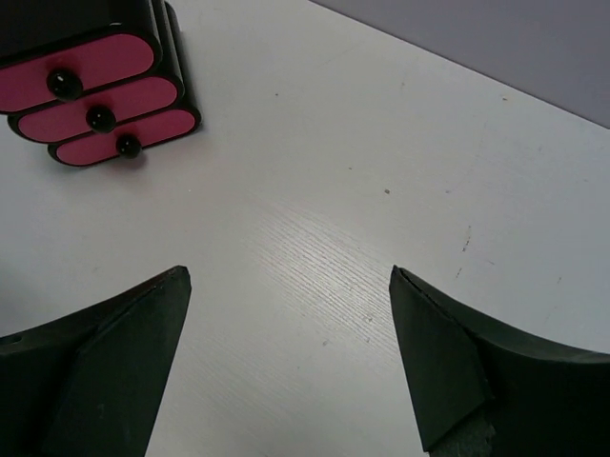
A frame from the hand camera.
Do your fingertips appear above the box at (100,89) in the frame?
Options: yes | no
no

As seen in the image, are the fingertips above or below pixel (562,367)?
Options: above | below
above

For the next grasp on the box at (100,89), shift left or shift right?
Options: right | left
left

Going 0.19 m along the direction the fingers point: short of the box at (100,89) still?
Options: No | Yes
Yes

